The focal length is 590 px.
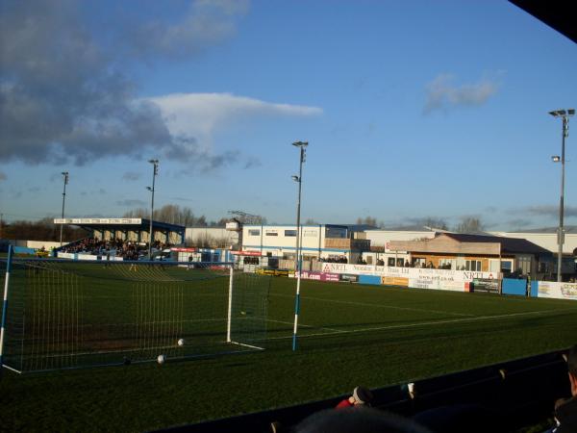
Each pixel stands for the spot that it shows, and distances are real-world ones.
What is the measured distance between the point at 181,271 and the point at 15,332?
85.0 feet

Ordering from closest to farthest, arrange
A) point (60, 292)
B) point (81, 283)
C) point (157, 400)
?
point (157, 400)
point (60, 292)
point (81, 283)

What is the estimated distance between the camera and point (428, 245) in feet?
184

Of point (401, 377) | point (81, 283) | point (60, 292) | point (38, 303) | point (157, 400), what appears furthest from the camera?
point (81, 283)

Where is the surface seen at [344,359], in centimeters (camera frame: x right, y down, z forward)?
(127, 323, 1330)

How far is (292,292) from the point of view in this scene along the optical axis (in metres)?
34.6

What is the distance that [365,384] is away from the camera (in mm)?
10734

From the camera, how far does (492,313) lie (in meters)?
26.4

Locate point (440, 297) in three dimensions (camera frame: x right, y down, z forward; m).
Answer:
(9.00, 4.80, 34.75)

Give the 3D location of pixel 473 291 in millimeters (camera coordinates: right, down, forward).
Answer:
(13002, 5234, 41344)

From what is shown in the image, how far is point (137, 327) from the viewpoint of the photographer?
1691cm

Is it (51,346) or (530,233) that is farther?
(530,233)

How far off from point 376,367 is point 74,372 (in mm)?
6042

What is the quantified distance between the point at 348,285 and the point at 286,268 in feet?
49.9

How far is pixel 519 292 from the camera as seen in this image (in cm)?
4041

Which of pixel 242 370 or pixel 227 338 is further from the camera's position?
pixel 227 338

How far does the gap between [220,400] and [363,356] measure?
211 inches

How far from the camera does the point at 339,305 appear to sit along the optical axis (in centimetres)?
2700

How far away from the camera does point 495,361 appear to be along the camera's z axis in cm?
1359

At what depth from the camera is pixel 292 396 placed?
31.5 ft

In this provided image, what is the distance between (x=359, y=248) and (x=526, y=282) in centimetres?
2990

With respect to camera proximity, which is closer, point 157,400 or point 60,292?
point 157,400

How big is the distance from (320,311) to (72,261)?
1368 cm
